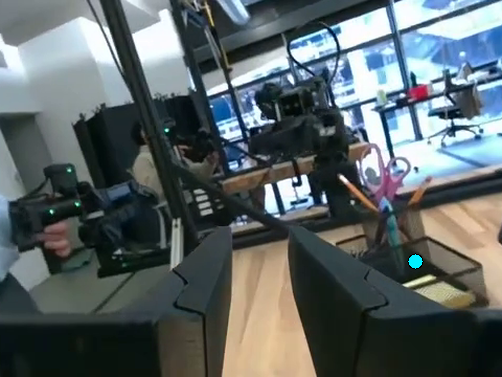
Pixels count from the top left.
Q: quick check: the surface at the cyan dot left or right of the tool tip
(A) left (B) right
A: (B)
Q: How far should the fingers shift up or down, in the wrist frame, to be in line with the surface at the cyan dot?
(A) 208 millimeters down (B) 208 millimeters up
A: (A)
